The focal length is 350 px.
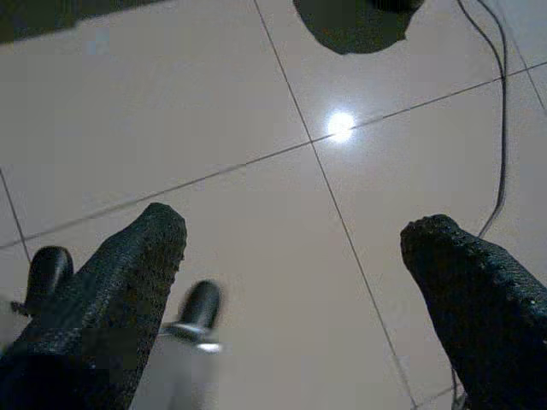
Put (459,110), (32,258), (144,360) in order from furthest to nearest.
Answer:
(459,110) → (32,258) → (144,360)

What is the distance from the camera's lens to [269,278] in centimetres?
66.2

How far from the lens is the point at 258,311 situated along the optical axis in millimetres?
651

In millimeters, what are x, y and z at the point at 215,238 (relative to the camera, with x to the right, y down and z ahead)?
(-108, 74, 655)

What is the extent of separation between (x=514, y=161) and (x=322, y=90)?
0.496 metres

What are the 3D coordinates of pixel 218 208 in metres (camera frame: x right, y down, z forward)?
(-0.105, 0.017, 0.666)

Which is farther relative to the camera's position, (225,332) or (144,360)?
(225,332)

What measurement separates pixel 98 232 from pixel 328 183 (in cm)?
45.3

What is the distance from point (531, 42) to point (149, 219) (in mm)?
1118

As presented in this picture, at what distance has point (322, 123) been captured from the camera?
742 millimetres

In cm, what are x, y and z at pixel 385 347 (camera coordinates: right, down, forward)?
(22.8, 29.8, 68.6)

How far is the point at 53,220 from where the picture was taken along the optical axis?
60.7 cm

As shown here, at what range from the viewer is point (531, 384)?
60 mm

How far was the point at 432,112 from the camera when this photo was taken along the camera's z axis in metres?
0.795

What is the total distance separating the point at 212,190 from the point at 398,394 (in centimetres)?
55.2

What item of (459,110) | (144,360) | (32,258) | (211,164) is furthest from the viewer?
(459,110)

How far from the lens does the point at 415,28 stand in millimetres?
809

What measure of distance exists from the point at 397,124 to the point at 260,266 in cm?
44.3

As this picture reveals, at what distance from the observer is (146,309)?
7.5 cm

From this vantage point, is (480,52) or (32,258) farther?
(480,52)

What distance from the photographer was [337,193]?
71.5cm

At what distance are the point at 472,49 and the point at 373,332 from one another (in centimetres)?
71.7
